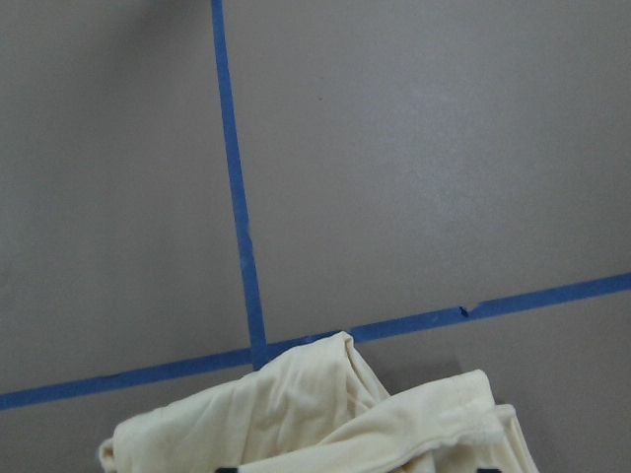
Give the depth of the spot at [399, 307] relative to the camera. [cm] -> 28.4cm
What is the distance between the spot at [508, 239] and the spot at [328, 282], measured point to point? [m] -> 0.119m
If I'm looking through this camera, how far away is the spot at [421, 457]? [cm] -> 23.3cm
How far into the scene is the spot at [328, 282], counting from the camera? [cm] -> 29.6cm
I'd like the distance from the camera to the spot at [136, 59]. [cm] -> 39.8cm
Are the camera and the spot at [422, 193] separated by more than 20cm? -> Yes
